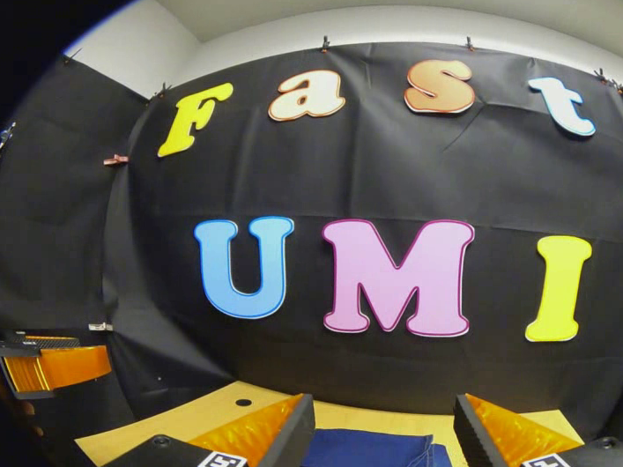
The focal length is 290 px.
Operator: Please tell me the depth of pixel column 354, row 332 as seen from the camera. I need it in centimetres. Format: JSON
Robot: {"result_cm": 65.5}
Operator: Please tell me the depth of pixel column 241, row 184 as seen from the camera. I need it in centimetres. Format: JSON
Robot: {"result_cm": 82.9}
Operator: Please tell me the depth of pixel column 226, row 463 as seen from the camera. I need it in centimetres. Format: JSON
Robot: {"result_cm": 5.7}
